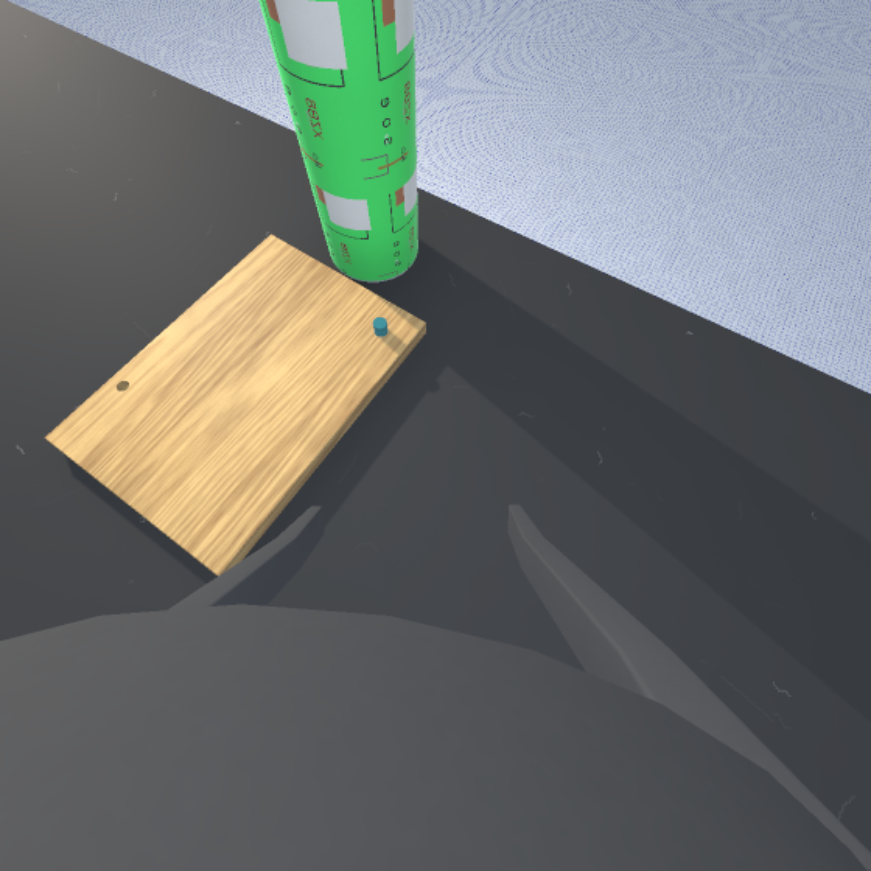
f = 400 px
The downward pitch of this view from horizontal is 69 degrees.
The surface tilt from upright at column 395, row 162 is 0 degrees.
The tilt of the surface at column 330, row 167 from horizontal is 90 degrees.
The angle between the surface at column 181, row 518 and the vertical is 90 degrees.
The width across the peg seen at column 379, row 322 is 0.7 cm.
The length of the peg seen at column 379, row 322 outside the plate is 0.7 cm.
